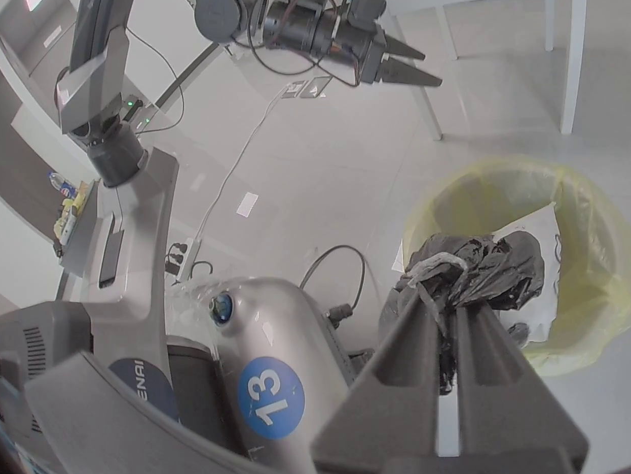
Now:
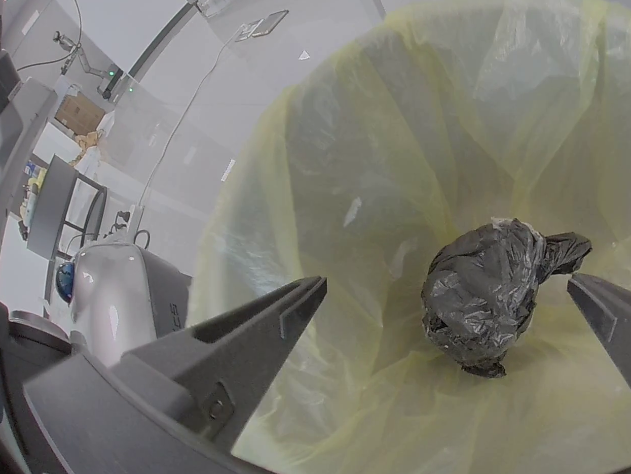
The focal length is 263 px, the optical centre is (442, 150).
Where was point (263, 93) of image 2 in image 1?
[323, 154]
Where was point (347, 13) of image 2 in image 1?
[389, 90]
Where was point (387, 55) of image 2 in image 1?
[472, 186]
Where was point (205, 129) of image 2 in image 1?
[265, 179]
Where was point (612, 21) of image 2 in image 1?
[563, 180]
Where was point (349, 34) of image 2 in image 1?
[395, 111]
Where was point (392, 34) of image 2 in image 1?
[475, 178]
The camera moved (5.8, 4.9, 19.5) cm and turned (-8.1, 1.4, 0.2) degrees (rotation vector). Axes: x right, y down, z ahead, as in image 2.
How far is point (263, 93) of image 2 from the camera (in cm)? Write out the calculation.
In image 1: (323, 154)
Lens distortion: too large to triangulate
Depth ≈ 58.6 cm
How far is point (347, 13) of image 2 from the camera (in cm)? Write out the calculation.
In image 1: (389, 90)
Lens distortion: too large to triangulate
Depth ≈ 67.2 cm
